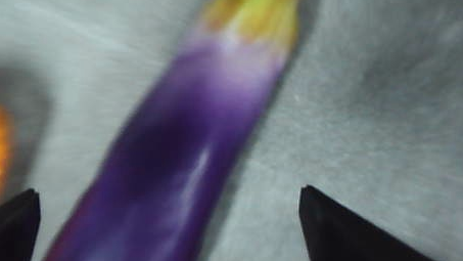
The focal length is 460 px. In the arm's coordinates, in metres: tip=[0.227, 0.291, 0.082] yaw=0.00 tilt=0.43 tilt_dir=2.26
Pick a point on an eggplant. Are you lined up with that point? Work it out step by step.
Eggplant: at (161, 196)
Where the gripper would land: (181, 194)
Error right in the image ≈ -0.005 m
Error up in the image ≈ -0.001 m
Image right, in the arm's axes = (cos(yaw), sin(yaw)) = (cos(0.00), sin(0.00)) = (1.000, 0.000)
Image up, in the arm's axes = (-sin(yaw), cos(yaw)) = (0.000, 1.000)
Move = error right × image right + error up × image up = -0.005 × (1.000, 0.000) + (-0.001) × (0.000, 1.000) = (-0.005, -0.001) m
Goal = tip + move = (0.227, 0.291) + (-0.005, -0.001) = (0.222, 0.290) m
Length of the move = √((-0.005)² + (-0.001)²) = 0.005 m
Lined up (within 0.02 m)? 0.005 < 0.02, so yes
